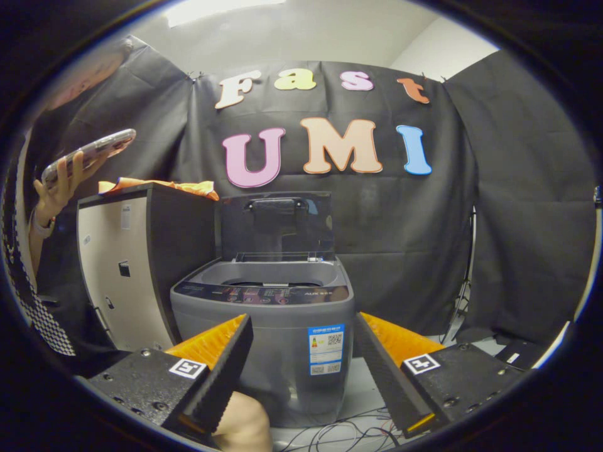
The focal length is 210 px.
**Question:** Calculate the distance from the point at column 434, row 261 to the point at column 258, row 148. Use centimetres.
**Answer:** ~100.2 centimetres

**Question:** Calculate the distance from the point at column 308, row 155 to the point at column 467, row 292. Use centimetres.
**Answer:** ~127.5 centimetres

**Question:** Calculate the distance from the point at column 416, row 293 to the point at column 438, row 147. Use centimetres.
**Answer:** ~83.7 centimetres

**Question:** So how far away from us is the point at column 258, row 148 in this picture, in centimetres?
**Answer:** Maybe 83.5 centimetres.

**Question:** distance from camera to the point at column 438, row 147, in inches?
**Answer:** 31.2 inches.

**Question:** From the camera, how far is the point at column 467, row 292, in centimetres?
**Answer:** 89.3 centimetres.

